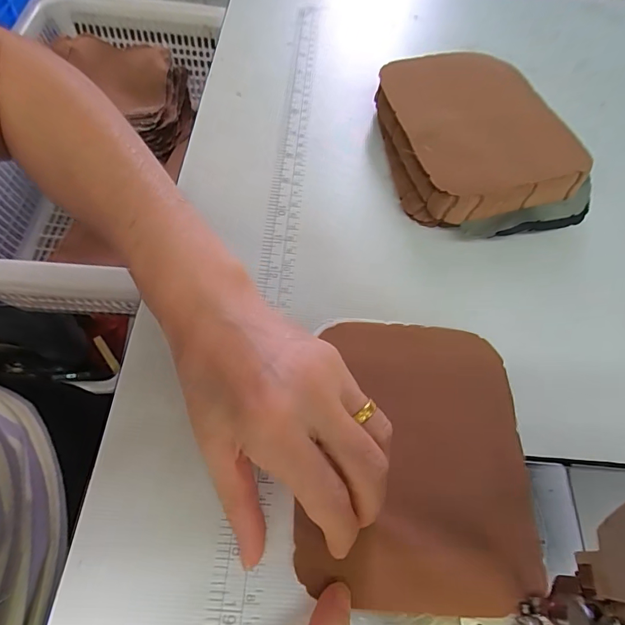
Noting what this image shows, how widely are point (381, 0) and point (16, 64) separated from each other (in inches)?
16.41

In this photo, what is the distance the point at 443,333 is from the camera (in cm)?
25.7

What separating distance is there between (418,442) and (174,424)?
12.8 cm

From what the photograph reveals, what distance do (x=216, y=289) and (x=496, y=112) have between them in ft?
0.85

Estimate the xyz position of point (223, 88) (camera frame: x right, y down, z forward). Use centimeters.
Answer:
(-7.2, -18.2, 34.7)

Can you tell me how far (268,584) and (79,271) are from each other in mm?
297

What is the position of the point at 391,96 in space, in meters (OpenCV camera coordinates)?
(0.058, -0.160, 0.315)

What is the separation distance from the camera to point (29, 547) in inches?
10.88

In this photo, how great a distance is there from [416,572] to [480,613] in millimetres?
31

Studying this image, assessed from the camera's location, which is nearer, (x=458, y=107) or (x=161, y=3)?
(x=458, y=107)

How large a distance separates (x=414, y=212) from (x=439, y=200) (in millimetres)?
20

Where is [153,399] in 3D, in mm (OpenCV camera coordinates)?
(-84, 46, 226)

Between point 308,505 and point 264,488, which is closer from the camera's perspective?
point 308,505

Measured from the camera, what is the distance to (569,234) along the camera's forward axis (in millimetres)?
307

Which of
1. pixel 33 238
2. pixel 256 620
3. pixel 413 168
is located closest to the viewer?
pixel 256 620

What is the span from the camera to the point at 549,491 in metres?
0.22

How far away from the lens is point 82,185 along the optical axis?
22.3 cm

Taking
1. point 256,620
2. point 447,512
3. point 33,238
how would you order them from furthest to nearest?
point 33,238, point 447,512, point 256,620

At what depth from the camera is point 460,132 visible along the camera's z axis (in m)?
0.30

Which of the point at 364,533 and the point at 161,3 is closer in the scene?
the point at 364,533

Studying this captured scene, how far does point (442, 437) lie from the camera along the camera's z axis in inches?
9.05

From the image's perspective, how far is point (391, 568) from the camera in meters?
0.20

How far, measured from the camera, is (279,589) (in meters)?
0.19
